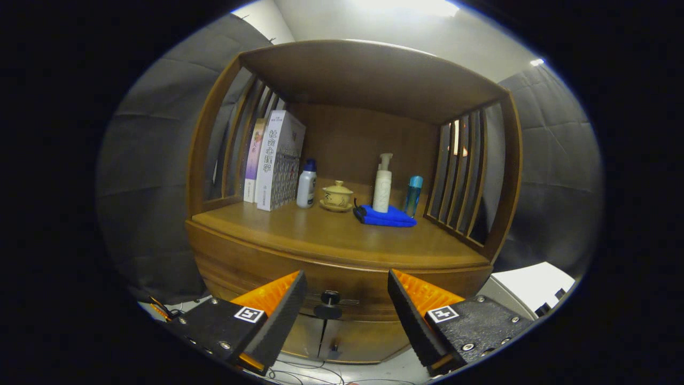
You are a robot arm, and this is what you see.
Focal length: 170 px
Operator: Please compute the straight-line distance between the cabinet seen at (347, 251) and the spot at (394, 90). In cm, please. Just the number.
Robot: 41.4
Operator: nearer the camera? the cabinet seen at (347, 251) or the spot at (346, 107)
Robot: cabinet seen at (347, 251)
Operator: Depth to the spot at (394, 90), please. In cm, please. Just the number.
Robot: 33.1
Operator: Tell me the distance from the viewpoint to the spot at (349, 225). In cm, please. Just the number.
Robot: 36.3
Operator: In this picture, how far from the camera is the spot at (335, 152)? In cm, please. Just the number.
Robot: 53.5
Operator: Tell me the distance between the camera and the spot at (296, 215). In cm, please. Just the number.
Robot: 37.2
